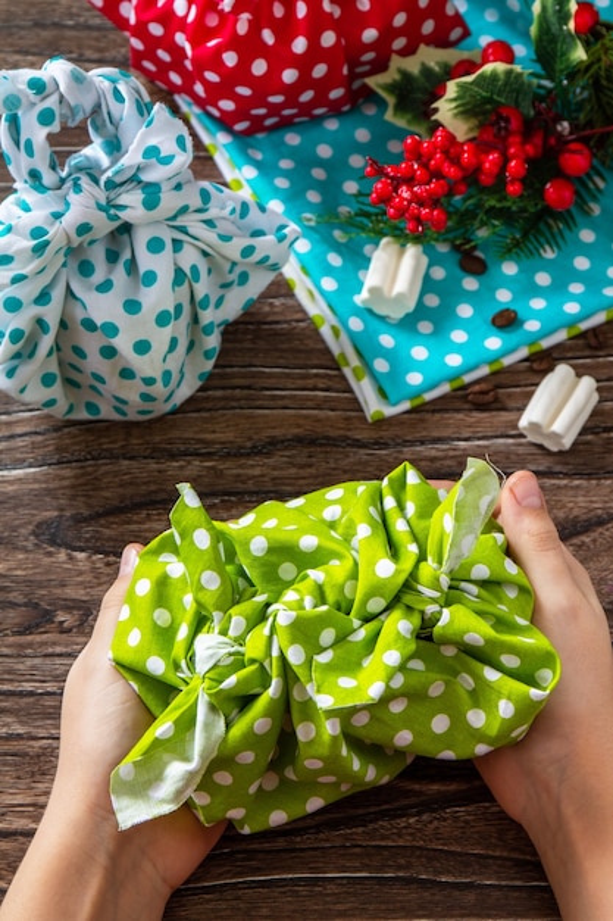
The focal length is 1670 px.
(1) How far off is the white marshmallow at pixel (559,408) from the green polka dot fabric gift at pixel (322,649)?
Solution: Measured point to point, the green polka dot fabric gift at pixel (322,649) and the white marshmallow at pixel (559,408) are 215mm apart.
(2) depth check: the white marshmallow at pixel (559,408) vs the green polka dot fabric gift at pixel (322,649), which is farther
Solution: Of the white marshmallow at pixel (559,408) and the green polka dot fabric gift at pixel (322,649), the camera is farther from the white marshmallow.
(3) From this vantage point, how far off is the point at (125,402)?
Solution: The camera sees the point at (125,402) at a depth of 800mm.
